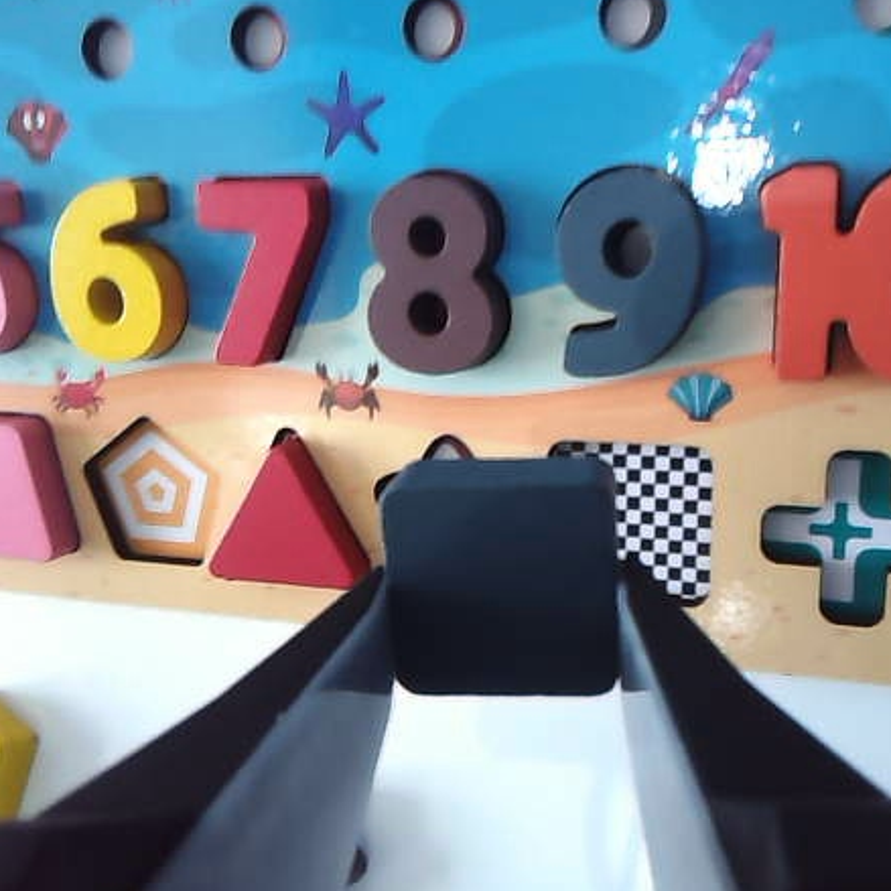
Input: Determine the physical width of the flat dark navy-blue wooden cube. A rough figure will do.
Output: Around 3 cm
